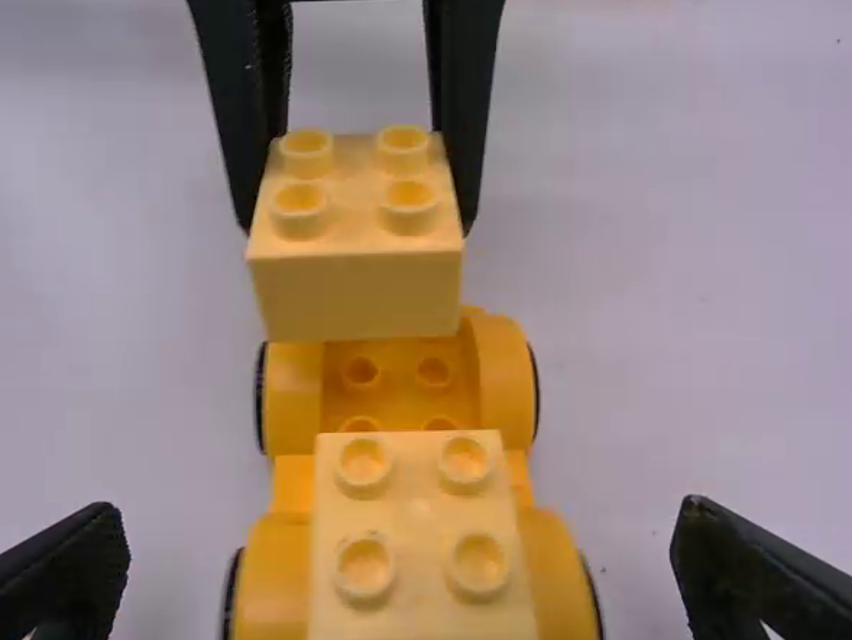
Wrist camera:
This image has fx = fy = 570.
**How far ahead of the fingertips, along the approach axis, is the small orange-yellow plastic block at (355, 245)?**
1.0 cm forward.

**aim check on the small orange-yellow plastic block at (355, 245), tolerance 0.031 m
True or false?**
False

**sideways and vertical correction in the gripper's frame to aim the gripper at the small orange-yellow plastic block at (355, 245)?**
0.6 cm left, 4.7 cm up.

